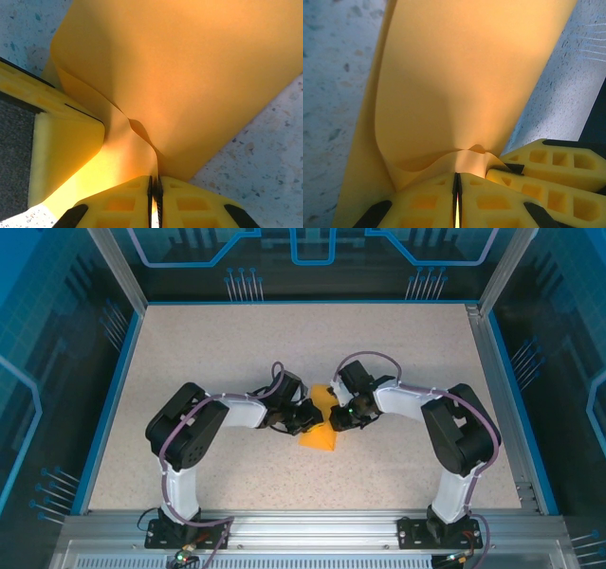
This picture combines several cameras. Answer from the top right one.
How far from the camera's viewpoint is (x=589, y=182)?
0.305ft

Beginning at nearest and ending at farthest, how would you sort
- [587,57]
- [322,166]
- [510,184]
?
[322,166] < [510,184] < [587,57]

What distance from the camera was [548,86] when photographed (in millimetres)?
154

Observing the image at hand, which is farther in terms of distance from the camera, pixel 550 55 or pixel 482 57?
pixel 550 55

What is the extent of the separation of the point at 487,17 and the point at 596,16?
18.6 centimetres

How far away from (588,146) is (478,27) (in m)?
0.10

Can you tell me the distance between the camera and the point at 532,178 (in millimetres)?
102

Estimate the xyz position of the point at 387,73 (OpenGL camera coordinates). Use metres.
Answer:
(-0.019, 0.011, -0.051)

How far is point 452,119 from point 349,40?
0.05 meters

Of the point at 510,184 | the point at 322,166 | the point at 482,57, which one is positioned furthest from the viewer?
the point at 510,184

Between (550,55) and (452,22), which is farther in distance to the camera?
(550,55)

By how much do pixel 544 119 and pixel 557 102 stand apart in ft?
0.10

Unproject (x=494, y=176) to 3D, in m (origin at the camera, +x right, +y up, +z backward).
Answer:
(0.024, -0.037, -0.110)

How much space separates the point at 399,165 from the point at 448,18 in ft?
0.17

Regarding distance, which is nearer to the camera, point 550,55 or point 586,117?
point 550,55

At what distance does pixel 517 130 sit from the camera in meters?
0.14

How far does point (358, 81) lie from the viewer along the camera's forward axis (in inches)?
1.83

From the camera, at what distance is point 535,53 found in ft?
0.37

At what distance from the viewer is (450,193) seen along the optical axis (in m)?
0.07

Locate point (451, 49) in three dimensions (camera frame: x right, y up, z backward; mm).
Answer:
(-1, 22, -64)

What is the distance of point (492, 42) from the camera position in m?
0.08

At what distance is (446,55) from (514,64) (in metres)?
0.05

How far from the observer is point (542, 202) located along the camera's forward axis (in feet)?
0.29
